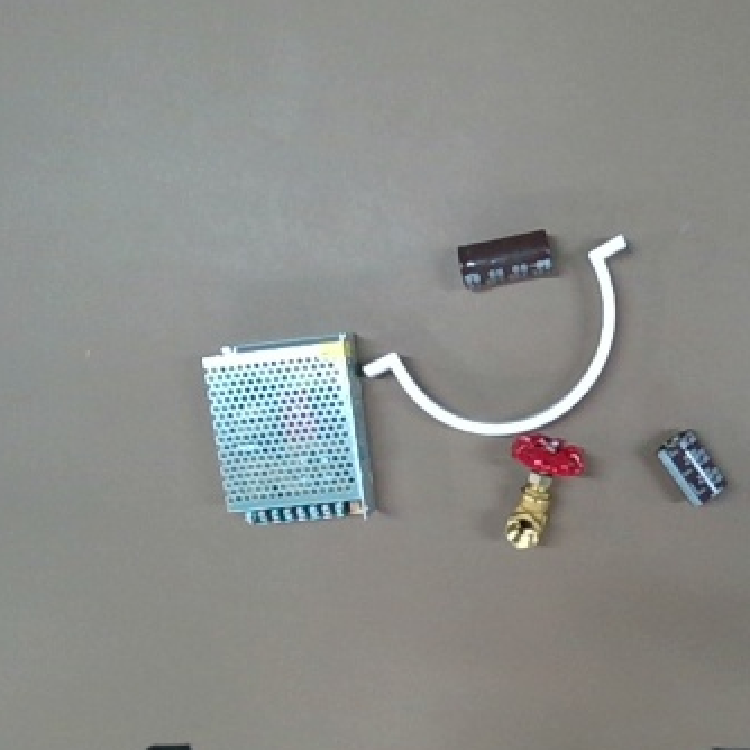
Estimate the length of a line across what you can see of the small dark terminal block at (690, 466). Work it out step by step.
Physical size: about 5.2 cm
Edge pixels: (670, 435), (711, 497)
Size in pixels = sqrt((711 - 670)^2 + (497 - 435)^2) = 74 px
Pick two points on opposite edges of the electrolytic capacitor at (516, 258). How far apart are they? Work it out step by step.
Physical size: about 6.5 cm
Edge pixels: (461, 270), (556, 251)
Size in pixels = sqrt((556 - 461)^2 + (270 - 251)^2) = 97 px
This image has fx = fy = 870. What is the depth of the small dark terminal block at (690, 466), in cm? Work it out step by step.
Distance = focal length * physical size / size in pixels = 870 * 5.2 / 74 = 61.1 cm
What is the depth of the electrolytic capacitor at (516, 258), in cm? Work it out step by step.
Distance = focal length * physical size / size in pixels = 870 * 6.5 / 97 = 58.3 cm
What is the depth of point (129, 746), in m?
0.685
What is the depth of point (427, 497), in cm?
63.8
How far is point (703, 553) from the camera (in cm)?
63.3
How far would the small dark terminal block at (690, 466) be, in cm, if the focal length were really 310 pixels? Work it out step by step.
Distance = focal length * physical size / size in pixels = 310 * 5.2 / 74 = 21.8 cm
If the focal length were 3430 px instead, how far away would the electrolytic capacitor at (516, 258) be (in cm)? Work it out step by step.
Distance = focal length * physical size / size in pixels = 3430 * 6.5 / 97 = 229.8 cm
